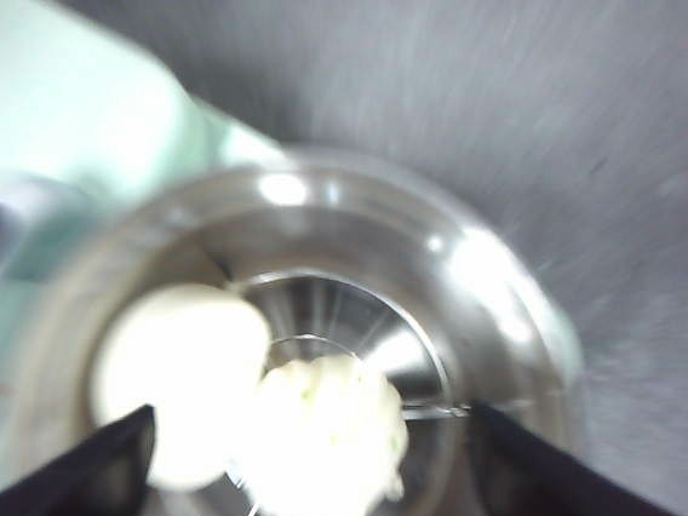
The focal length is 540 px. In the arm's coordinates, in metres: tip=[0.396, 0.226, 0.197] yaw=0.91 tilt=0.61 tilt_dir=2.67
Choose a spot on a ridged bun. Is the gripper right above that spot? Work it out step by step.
Ridged bun: at (331, 441)
Spot straight below the gripper: (329, 418)
Gap right in the image ≈ 0.001 m
Gap up in the image ≈ -0.007 m
Image right, in the arm's axes = (cos(yaw), sin(yaw)) = (cos(0.91), sin(0.91)) = (0.614, 0.790)
Image up, in the arm's axes = (-sin(yaw), cos(yaw)) = (-0.790, 0.614)
Move = gap right × image right + gap up × image up = 0.001 × (0.614, 0.790) + (-0.007) × (-0.790, 0.614) = (0.006, -0.004) m
Target = tip + move = (0.396, 0.226) + (0.006, -0.004) = (0.402, 0.222) m
Length of the move = √(0.006² + (-0.004)²) = 0.007 m
Lined up (within 0.02 m)? 0.007 < 0.02, so yes
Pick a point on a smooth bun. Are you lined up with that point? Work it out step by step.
Smooth bun: at (184, 374)
Spot straight below the gripper: (329, 418)
Gap right in the image ≈ -0.041 m
Gap up in the image ≈ 0.011 m
Image right, in the arm's axes = (cos(yaw), sin(yaw)) = (cos(0.91), sin(0.91)) = (0.614, 0.790)
Image up, in the arm's axes = (-sin(yaw), cos(yaw)) = (-0.790, 0.614)
Move = gap right × image right + gap up × image up = -0.041 × (0.614, 0.790) + 0.011 × (-0.790, 0.614) = (-0.034, -0.026) m
Target = tip + move = (0.396, 0.226) + (-0.034, -0.026) = (0.362, 0.200) m
Length of the move = √((-0.034)² + (-0.026)²) = 0.043 m
Lined up (within 0.02 m)? 0.043 ≥ 0.02, so no
